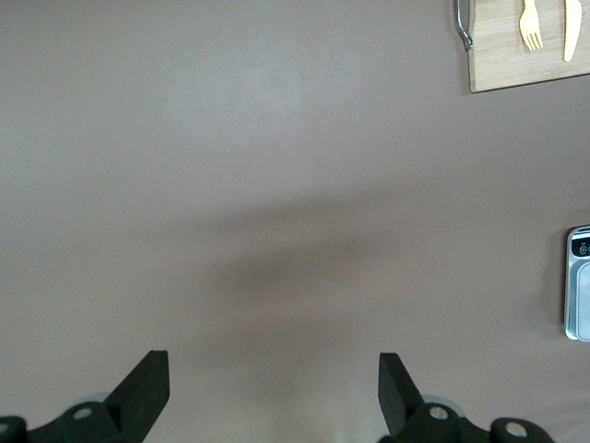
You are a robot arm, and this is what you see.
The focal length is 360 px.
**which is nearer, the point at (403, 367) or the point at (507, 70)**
The point at (403, 367) is closer.

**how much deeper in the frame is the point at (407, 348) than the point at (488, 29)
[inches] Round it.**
Approximately 5 in.

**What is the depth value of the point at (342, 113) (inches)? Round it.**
21 in.

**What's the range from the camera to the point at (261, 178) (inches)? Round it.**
21 in or so.

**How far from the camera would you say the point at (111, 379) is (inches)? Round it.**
24 in or so.

